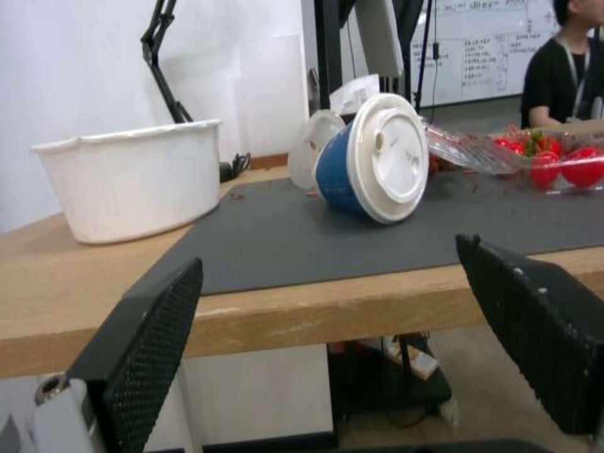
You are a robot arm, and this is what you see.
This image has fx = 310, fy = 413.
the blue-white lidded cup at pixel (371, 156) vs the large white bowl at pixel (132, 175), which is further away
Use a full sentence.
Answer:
Comparing the blue-white lidded cup at pixel (371, 156) with the large white bowl at pixel (132, 175), the object at greater depth is the large white bowl.
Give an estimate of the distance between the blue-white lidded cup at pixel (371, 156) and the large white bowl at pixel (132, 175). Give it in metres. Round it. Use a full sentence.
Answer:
The distance of the blue-white lidded cup at pixel (371, 156) from the large white bowl at pixel (132, 175) is about 0.27 metres.
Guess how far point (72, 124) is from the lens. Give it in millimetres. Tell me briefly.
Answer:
The z-distance from the camera to point (72, 124) is 849 millimetres.
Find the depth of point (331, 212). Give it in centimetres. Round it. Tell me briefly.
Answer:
The distance from the camera to point (331, 212) is 36 centimetres.
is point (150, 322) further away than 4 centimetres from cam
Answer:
Yes.
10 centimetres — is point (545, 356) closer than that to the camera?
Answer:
Yes.
